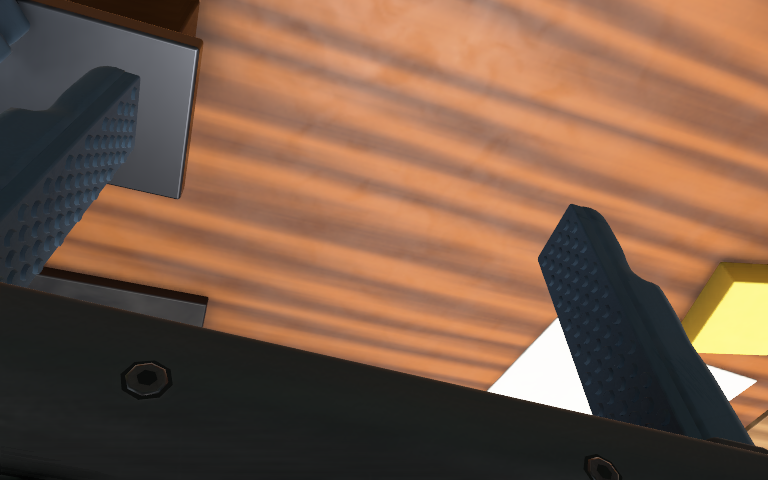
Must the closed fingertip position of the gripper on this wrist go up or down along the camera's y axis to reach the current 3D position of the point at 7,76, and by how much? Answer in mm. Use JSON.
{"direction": "up", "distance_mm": 64}

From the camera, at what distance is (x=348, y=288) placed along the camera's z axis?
54.7 centimetres

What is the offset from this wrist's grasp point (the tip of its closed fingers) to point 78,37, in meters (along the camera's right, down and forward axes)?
(-0.138, -0.079, 0.126)

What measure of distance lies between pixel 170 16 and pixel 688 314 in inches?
21.03

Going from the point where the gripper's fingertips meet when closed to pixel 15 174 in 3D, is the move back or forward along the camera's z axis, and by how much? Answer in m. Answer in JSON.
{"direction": "back", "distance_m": 0.057}

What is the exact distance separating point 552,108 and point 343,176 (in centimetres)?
16.7

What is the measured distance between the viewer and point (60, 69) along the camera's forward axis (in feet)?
0.944

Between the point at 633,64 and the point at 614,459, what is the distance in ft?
1.329

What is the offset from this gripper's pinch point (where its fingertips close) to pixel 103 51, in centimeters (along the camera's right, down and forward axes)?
(-12.9, -7.4, 13.1)

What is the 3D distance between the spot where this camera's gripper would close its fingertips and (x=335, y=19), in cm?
26.7

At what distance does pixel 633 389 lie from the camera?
0.111 metres

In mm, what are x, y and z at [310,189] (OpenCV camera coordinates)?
(-59, -41, 472)

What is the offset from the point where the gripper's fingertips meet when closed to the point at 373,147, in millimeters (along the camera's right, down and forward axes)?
(-2, -54, 298)

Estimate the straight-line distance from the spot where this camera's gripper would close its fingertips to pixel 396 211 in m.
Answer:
0.339

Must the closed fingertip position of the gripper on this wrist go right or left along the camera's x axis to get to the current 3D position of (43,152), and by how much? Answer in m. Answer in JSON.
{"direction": "left", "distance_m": 0.053}

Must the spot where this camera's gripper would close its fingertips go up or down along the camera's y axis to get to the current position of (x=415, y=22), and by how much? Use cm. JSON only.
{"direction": "up", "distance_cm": 12.7}

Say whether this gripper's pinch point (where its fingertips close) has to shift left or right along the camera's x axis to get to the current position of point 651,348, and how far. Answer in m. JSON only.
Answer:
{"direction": "right", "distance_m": 0.058}

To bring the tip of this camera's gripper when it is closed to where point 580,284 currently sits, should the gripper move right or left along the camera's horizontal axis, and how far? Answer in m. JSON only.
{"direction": "right", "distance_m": 0.053}

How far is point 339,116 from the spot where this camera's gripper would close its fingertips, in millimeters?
290

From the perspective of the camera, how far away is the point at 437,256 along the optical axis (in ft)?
1.725
